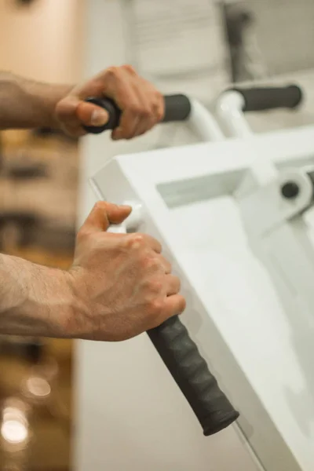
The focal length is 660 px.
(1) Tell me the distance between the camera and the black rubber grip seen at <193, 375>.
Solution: That's 17.9 inches.
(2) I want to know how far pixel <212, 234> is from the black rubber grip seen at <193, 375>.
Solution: About 5.0 inches apart.
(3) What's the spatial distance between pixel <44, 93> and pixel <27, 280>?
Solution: About 9.5 inches apart.
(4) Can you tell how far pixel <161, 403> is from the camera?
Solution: Its depth is about 24.8 inches.
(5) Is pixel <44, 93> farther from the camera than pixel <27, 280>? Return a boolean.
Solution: True
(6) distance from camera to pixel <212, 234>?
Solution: Looks like 21.0 inches.
